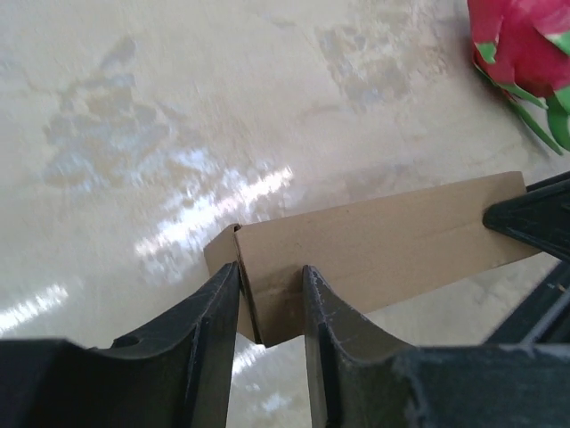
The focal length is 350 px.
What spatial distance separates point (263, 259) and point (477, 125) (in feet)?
0.959

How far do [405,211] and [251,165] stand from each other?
119 millimetres

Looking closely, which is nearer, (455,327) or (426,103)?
(455,327)

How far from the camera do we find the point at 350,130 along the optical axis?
0.286 meters

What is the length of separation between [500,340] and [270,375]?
0.207 meters

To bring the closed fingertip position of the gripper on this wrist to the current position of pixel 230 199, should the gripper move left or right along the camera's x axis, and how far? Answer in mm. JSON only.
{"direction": "left", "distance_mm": 34}

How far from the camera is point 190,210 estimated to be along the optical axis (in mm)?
230

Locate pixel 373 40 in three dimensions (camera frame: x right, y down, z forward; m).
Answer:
(0.076, -0.161, 0.315)

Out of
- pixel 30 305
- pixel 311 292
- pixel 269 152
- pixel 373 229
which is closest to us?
pixel 311 292

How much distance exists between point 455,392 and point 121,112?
0.250 meters

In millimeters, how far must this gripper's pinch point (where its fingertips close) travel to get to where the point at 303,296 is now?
17

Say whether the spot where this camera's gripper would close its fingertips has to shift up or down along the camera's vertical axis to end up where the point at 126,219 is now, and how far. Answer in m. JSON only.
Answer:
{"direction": "up", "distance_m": 0.023}

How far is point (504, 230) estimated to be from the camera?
0.622 feet

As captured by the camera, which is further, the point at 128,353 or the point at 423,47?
the point at 423,47

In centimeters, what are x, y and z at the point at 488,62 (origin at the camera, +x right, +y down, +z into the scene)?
(18.0, -14.0, 31.2)

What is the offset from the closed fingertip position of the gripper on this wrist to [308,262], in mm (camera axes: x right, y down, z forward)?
(16, -4, 6)

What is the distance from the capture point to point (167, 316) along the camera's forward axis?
92mm

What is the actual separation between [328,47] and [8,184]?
0.253 metres

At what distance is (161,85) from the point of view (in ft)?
0.794

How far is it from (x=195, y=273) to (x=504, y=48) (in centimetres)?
31.7

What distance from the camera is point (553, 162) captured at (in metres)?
0.363

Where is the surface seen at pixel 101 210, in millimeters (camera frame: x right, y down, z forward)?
(-116, -4, 213)

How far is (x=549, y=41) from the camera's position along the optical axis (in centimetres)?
28.0

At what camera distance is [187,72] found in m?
0.250

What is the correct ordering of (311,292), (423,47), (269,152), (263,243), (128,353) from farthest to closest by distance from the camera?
(423,47) > (269,152) > (263,243) > (311,292) > (128,353)

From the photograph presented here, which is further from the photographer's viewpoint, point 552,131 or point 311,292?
point 552,131

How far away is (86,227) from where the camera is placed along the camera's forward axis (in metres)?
0.208
